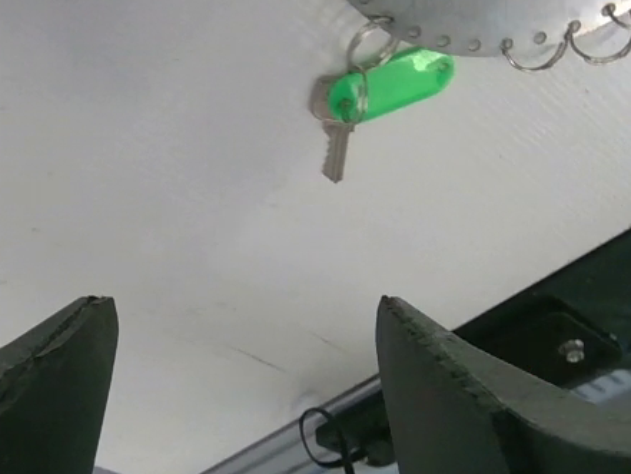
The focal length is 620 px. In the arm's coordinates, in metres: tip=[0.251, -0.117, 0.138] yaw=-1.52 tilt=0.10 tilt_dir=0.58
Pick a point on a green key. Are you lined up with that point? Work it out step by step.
Green key: at (412, 78)
Spot straight below the gripper: (263, 53)
Gap right in the image: about 0.057 m
Gap up in the image: about -0.007 m
Image right, in the arm's axes = (cos(yaw), sin(yaw)) = (cos(-1.52), sin(-1.52)) = (0.051, -0.999)
Image up, in the arm's axes = (-sin(yaw), cos(yaw)) = (0.999, 0.051)
Move = gap right * image right + gap up * image up = 0.057 * (0.051, -0.999) + (-0.007) * (0.999, 0.051) = (-0.004, -0.057) m
New position = tip + move = (0.251, -0.117) + (-0.004, -0.057) = (0.247, -0.174) m
Distance to move = sqrt((-0.004)^2 + (-0.057)^2) = 0.057 m
Lined up (within 0.02 m)? 0.057 >= 0.02, so no
